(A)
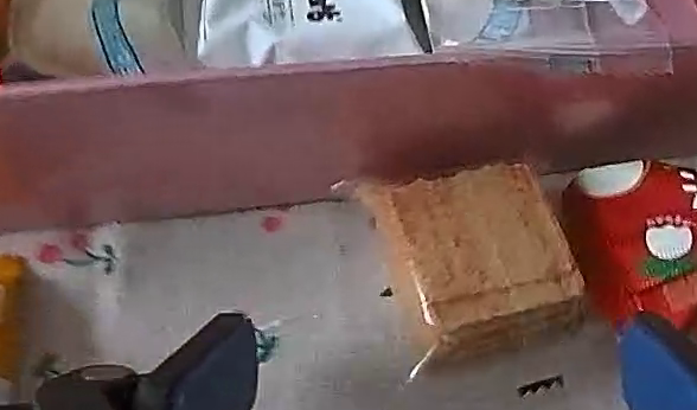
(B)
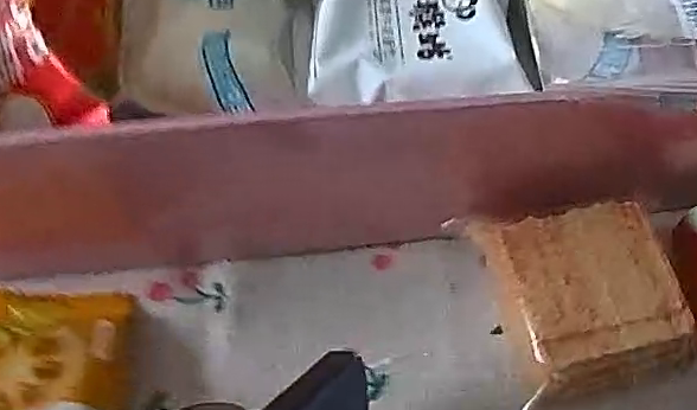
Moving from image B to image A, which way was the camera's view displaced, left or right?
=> right
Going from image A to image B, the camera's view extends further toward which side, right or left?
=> left
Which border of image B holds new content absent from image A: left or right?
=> left
